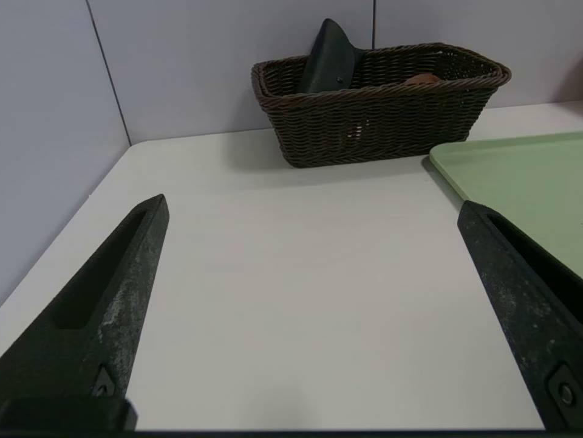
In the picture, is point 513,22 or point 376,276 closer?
point 376,276

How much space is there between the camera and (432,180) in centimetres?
44.6

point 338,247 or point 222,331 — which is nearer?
point 222,331

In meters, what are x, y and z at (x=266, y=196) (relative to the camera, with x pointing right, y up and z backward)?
(-0.028, 0.025, -0.448)

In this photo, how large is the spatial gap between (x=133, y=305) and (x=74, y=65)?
50.6 centimetres

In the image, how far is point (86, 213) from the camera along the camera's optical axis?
0.452 metres

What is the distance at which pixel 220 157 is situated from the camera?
0.560m

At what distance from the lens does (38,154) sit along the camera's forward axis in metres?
0.397

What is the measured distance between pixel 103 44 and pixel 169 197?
0.904 feet

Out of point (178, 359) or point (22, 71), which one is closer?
point (178, 359)

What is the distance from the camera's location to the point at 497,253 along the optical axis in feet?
0.330

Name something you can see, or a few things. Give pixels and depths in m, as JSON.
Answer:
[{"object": "counter", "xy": [308, 292], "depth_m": 0.309}]

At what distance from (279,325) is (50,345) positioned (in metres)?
0.224

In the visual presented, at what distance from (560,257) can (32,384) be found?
36.5cm

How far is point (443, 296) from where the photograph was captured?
29.4cm

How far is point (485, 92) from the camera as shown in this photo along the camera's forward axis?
44.0 centimetres

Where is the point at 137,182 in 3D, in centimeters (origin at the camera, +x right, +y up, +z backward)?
(-20.5, 4.9, -51.5)

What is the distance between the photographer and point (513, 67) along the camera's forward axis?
1.999 ft
